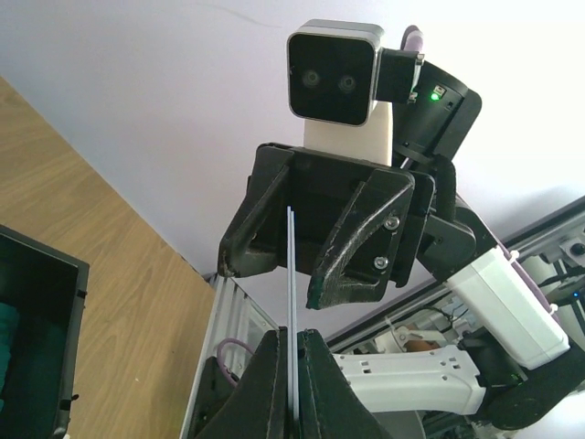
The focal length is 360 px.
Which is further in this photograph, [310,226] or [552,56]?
[552,56]

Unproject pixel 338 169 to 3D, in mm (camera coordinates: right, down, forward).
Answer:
(24, -27, 184)

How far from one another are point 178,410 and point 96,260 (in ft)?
0.68

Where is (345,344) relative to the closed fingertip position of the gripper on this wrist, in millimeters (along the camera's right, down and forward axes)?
(116, 224, 670)

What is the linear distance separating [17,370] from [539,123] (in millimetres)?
754

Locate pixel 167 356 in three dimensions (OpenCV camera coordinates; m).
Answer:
(-0.157, 0.169, 0.453)

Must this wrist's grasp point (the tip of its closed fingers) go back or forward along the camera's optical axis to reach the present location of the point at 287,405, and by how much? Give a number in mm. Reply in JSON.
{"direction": "back", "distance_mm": 33}

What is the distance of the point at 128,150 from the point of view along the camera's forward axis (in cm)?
57.2

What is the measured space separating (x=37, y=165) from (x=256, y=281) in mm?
416

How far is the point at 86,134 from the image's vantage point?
557 mm

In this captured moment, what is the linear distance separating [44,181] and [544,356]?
598mm

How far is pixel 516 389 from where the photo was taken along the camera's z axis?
1.225 ft

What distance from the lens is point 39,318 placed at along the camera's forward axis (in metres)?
0.30

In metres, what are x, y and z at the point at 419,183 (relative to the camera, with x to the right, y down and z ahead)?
(0.067, -0.021, 0.187)

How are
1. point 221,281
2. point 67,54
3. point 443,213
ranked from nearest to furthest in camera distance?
point 443,213 < point 67,54 < point 221,281

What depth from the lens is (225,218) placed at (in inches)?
25.15

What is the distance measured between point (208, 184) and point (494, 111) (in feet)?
1.59

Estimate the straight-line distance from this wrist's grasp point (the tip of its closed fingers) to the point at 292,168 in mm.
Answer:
111

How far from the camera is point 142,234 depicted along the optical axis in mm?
550

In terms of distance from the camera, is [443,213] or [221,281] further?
[221,281]

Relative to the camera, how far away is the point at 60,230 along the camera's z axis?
41.6 cm

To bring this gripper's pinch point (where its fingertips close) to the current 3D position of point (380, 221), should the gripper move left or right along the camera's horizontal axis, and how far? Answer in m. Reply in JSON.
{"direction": "right", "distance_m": 0.037}

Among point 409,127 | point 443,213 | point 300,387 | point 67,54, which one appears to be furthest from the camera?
point 67,54

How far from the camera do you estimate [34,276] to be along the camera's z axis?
29.9 centimetres

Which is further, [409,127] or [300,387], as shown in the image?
[409,127]

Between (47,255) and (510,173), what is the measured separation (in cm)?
69.1

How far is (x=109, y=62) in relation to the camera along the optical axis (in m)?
0.52
